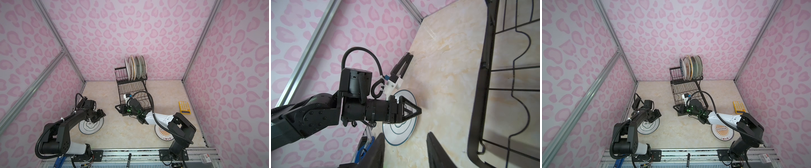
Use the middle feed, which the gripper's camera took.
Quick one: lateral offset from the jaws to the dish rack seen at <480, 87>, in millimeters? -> 135 right
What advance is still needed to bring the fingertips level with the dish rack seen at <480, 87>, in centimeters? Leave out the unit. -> 8.2
